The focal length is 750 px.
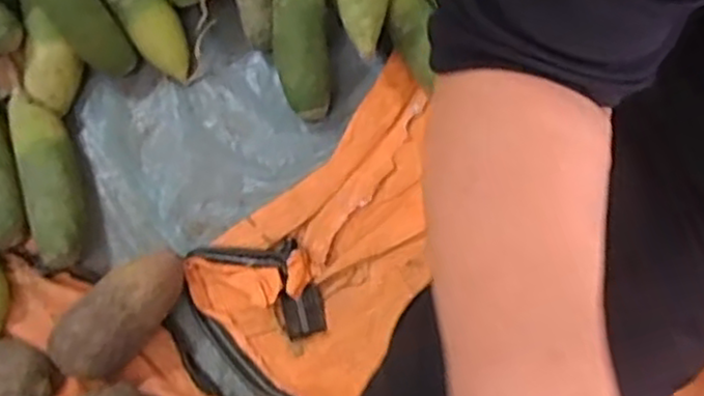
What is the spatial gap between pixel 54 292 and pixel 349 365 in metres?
0.308

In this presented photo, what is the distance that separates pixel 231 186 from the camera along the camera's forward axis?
804 mm

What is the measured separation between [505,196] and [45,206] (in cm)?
62.8

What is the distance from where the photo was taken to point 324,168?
785mm

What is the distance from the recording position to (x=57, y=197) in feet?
2.543

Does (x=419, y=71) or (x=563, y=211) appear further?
(x=419, y=71)

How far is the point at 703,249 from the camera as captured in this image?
15.45 inches

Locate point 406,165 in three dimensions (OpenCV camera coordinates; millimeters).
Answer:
(59, -33, 773)

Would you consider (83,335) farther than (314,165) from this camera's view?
No

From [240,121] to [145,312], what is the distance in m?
0.233

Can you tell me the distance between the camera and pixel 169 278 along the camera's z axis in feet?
2.353

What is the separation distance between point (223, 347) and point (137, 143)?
0.250 metres

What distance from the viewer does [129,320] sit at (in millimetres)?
708

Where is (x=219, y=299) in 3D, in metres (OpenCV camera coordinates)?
(-0.132, 0.103, 0.762)

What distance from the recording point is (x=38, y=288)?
0.773 m

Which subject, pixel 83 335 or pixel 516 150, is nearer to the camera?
pixel 516 150

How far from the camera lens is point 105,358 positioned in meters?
0.706

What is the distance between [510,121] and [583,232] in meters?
0.046

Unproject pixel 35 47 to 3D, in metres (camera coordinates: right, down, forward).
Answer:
(-0.331, -0.158, 0.821)

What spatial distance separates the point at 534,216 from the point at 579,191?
25 mm

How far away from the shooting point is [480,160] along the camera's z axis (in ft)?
0.840

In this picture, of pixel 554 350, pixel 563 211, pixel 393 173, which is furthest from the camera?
pixel 393 173

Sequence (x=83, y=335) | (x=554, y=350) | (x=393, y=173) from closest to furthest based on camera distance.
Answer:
(x=554, y=350) → (x=83, y=335) → (x=393, y=173)
